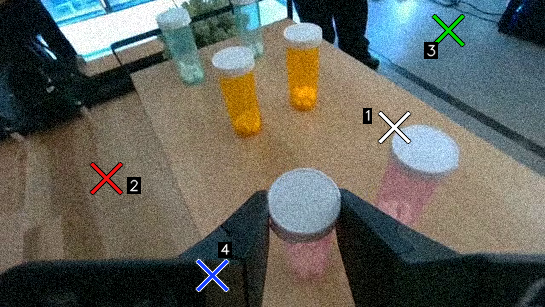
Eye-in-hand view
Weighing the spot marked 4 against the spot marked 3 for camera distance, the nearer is the spot marked 4.
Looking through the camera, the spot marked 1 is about 20.5 cm away.
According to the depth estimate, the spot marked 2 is 38.9 cm from the camera.
